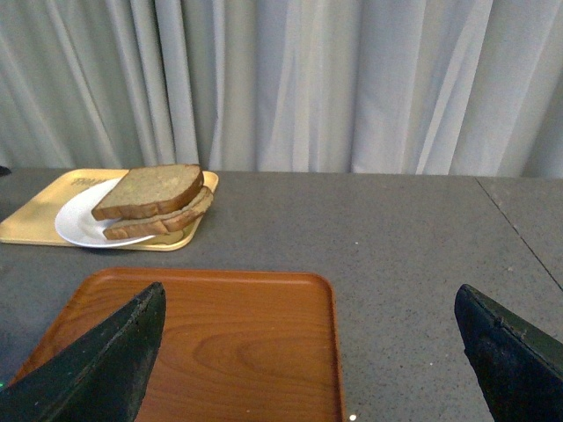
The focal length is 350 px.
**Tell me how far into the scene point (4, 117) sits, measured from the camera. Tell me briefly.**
Estimated at 0.688 meters.

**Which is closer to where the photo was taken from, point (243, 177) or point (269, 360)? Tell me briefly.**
Point (269, 360) is nearer the lens.

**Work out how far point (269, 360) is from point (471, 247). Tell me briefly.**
approx 0.340 meters

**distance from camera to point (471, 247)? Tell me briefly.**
I'd estimate 0.502 meters.

